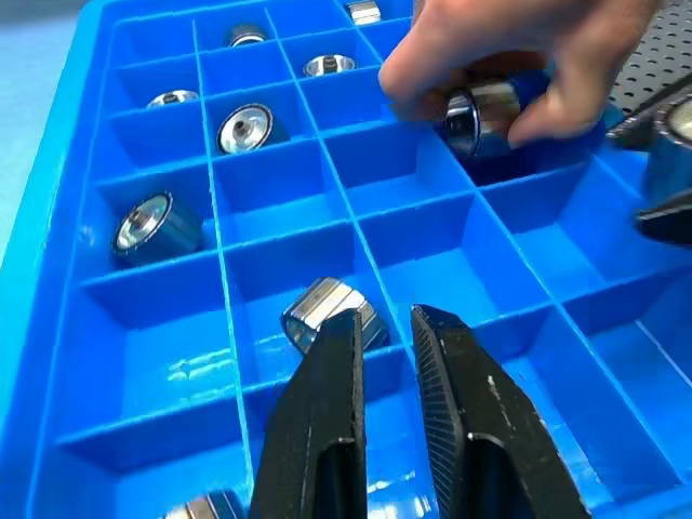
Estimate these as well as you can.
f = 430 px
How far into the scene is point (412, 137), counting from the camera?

Around 211 mm.

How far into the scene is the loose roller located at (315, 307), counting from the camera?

Around 149 mm.

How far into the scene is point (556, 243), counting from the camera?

Around 202 mm.

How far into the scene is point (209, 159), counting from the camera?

Around 190 mm.

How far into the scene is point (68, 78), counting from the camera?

Around 204 mm.

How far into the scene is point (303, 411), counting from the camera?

Around 67 mm.

